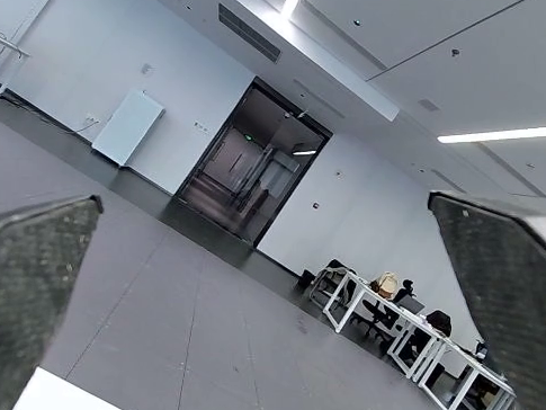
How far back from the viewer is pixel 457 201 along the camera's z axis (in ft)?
0.266

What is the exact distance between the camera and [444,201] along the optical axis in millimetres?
86

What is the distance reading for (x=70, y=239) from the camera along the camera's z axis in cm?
8.2

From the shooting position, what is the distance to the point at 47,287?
0.073m

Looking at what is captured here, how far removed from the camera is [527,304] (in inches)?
2.34

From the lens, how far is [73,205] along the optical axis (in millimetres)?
83

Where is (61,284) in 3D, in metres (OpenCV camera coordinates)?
(-0.047, 0.018, 0.079)

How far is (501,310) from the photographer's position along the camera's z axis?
66 millimetres

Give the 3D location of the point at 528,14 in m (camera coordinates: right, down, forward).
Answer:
(1.561, -1.162, 1.977)

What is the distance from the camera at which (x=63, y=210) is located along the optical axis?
0.257 ft

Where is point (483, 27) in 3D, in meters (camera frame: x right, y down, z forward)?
(1.451, -1.220, 2.253)

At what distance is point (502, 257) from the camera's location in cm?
6.5
